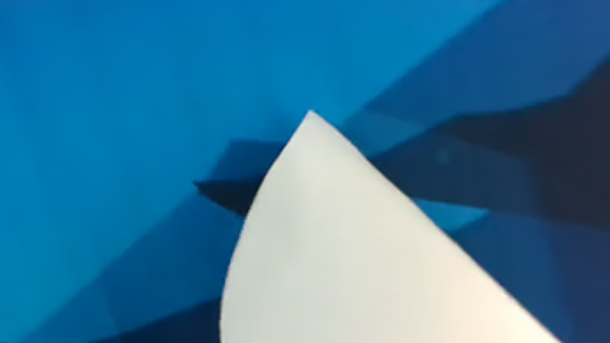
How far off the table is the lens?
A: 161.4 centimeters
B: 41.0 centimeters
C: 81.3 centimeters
B

